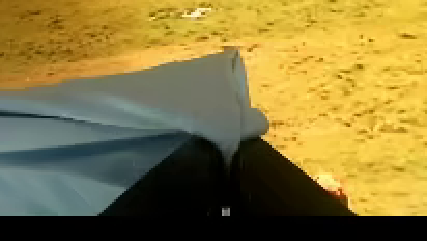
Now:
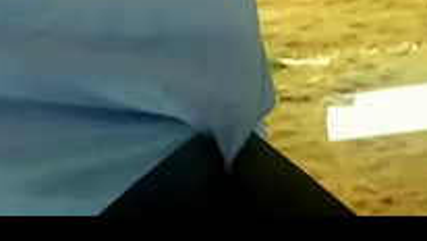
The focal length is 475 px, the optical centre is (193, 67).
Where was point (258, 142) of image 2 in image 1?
on the gripper
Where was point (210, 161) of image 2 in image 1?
on the gripper
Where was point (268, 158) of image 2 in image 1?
on the gripper
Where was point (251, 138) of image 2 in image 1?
on the gripper
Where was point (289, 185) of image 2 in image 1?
on the gripper
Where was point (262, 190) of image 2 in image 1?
on the gripper
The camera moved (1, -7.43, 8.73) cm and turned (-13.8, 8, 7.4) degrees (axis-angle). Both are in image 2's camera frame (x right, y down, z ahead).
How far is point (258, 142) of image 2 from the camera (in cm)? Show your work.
Same point in image 1: it moves with the camera, so can't triangulate
Depth ≈ 14.5 cm
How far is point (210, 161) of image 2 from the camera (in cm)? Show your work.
Same point in image 1: it moves with the camera, so can't triangulate
Depth ≈ 13.4 cm
